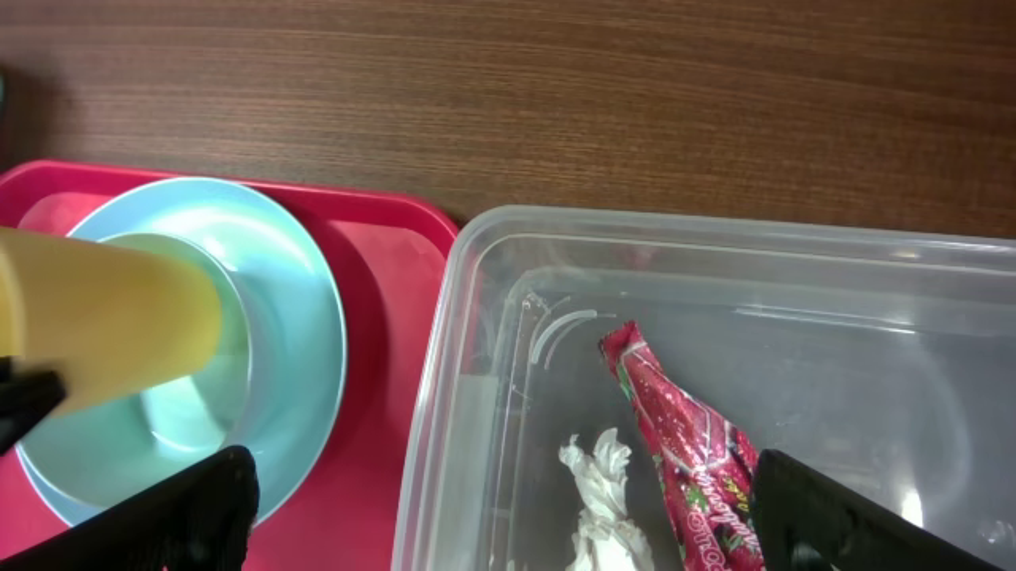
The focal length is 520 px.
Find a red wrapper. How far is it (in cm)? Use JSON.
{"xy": [704, 452], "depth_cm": 21.3}
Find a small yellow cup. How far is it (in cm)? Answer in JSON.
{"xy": [111, 310], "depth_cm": 18.1}
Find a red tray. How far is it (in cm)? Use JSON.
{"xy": [383, 232], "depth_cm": 26.6}
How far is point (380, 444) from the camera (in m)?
0.251
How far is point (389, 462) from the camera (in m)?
0.249
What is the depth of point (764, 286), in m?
0.229
